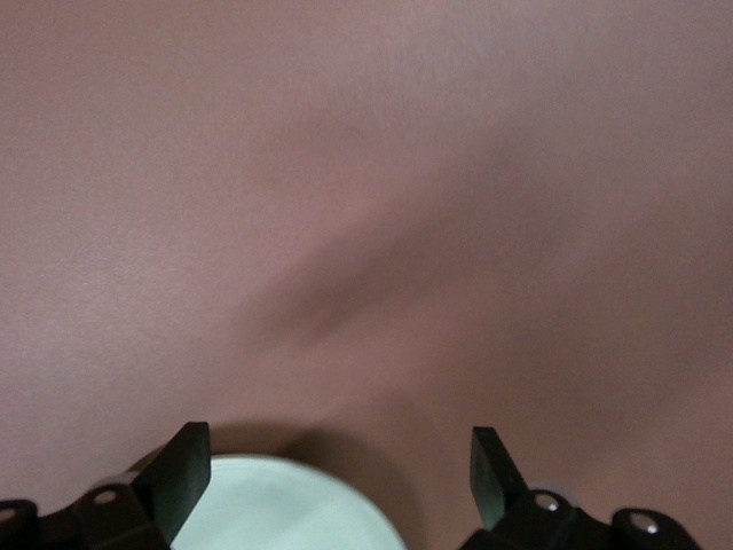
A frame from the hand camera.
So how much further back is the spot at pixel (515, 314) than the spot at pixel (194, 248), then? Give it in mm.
Approximately 35 millimetres.
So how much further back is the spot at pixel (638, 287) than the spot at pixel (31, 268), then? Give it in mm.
Approximately 57 millimetres.
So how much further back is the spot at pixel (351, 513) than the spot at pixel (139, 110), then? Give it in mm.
Approximately 40 millimetres.
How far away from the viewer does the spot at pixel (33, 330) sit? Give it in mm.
Approximately 214 millimetres.
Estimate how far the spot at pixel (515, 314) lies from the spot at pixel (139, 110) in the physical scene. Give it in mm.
Approximately 222 millimetres.
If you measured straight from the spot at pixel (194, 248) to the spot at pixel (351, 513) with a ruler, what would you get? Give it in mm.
Approximately 168 millimetres.
